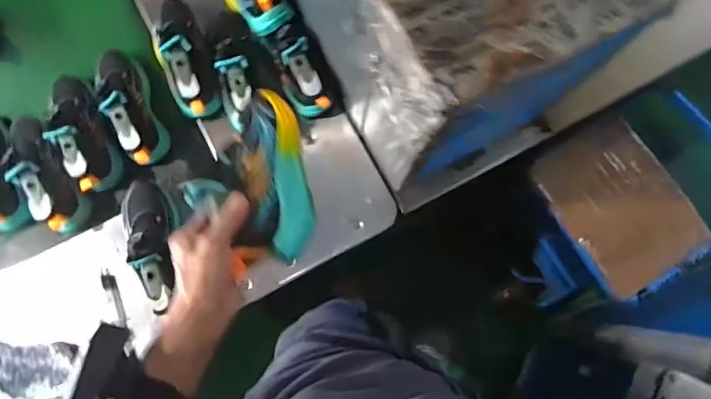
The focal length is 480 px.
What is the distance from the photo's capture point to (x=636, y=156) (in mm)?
1099

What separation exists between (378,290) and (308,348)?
1001 mm

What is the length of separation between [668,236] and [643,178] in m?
0.136

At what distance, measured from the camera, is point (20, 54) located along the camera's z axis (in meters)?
0.940

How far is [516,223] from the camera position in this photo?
4.575ft

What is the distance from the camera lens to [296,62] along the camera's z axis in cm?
76.1

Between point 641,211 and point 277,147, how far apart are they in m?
0.899

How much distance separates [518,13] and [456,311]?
1.209m

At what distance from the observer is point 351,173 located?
0.831 m

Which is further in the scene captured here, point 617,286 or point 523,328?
point 523,328

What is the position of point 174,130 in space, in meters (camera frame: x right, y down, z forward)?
(-0.338, -0.130, 0.886)

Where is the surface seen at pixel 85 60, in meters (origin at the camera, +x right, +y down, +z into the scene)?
(-0.564, -0.292, 0.983)

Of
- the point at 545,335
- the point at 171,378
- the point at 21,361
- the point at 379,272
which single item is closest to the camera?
the point at 171,378

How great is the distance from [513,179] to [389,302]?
1.883ft

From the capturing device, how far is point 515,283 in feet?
4.715

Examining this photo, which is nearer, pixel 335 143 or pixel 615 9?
pixel 615 9

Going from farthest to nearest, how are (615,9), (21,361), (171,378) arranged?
(21,361) → (615,9) → (171,378)

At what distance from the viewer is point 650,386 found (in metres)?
0.690

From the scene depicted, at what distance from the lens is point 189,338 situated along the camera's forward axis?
41.3 centimetres

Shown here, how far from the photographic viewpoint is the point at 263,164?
0.521m

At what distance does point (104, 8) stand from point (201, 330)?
2.711ft

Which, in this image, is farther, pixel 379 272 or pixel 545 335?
pixel 379 272

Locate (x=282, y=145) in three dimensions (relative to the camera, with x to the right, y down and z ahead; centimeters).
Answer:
(-8.2, -6.1, 53.6)
